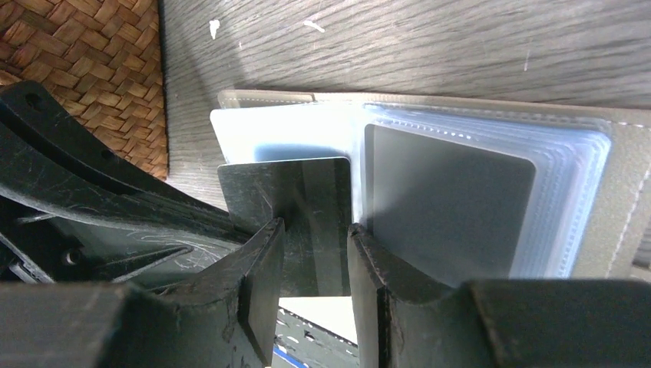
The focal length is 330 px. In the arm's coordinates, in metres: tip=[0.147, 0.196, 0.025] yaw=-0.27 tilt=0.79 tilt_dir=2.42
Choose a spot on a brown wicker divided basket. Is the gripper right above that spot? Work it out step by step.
Brown wicker divided basket: at (80, 45)
Spot straight below the gripper: (315, 228)
Offset right in the picture ~ -0.116 m
Offset up in the picture ~ 0.070 m
Picture right, in the arm's axes = (cos(yaw), sin(yaw)) = (cos(-0.27), sin(-0.27)) = (0.964, -0.267)
Picture up, in the arm's axes = (-sin(yaw), cos(yaw)) = (0.267, 0.964)
Move = offset right * picture right + offset up * picture up = -0.116 * (0.964, -0.267) + 0.070 * (0.267, 0.964) = (-0.093, 0.098) m
Target = tip + move = (0.147, 0.196) + (-0.093, 0.098) = (0.054, 0.294) m
Distance to move = sqrt((-0.093)**2 + 0.098**2) = 0.135 m
Lined up (within 0.02 m)? 0.135 >= 0.02, so no
